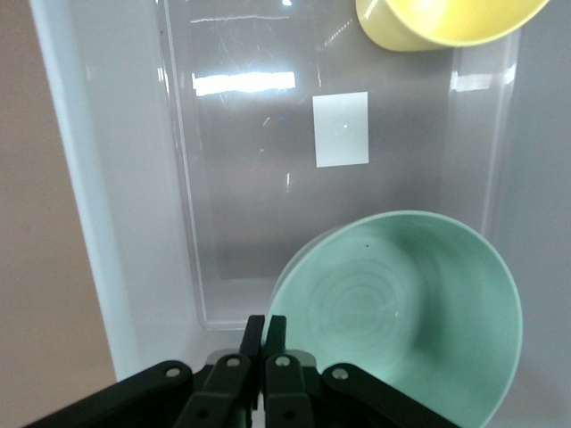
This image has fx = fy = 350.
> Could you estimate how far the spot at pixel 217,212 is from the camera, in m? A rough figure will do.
0.24 m
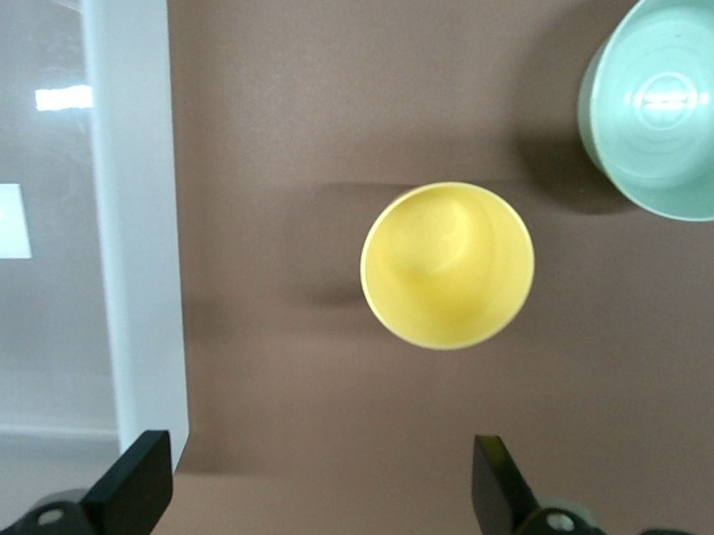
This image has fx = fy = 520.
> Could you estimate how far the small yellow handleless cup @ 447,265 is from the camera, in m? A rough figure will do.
0.31 m
